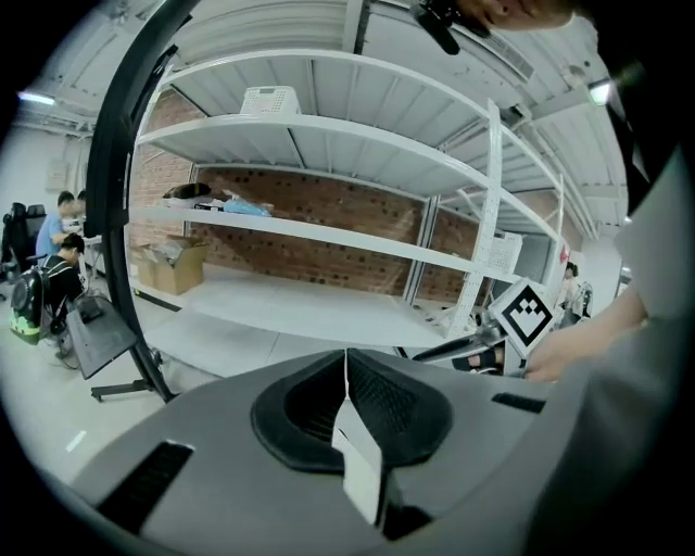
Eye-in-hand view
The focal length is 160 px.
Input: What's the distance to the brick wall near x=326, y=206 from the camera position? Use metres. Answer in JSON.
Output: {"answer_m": 1.169}
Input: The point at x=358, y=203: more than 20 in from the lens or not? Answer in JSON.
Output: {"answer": true}
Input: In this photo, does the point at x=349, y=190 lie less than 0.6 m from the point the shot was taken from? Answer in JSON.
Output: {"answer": false}
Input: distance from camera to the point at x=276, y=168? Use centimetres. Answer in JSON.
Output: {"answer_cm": 100.8}
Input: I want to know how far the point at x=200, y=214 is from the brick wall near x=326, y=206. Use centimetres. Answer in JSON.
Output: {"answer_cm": 82.9}
